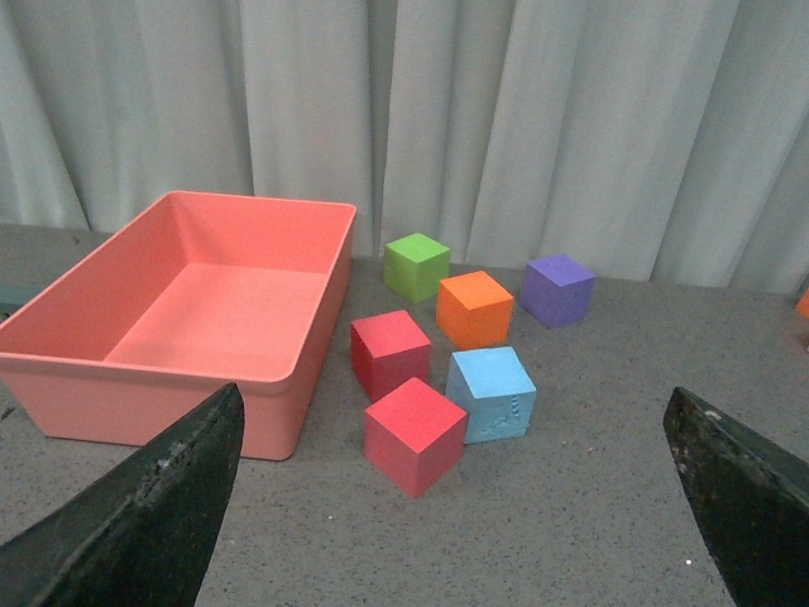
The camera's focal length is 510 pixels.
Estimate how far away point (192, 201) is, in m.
0.64
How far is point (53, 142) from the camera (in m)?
0.70
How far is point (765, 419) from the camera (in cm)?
50.2
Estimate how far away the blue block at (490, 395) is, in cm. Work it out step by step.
Physical size ≈ 8.0 cm
Edges: (484, 349), (497, 438)
Size in the image = √((497 - 484)² + (438 - 349)²) = 90 px
Distance = focal length · physical size / size in the image = 510 · 8.0 / 90 = 45.3 cm
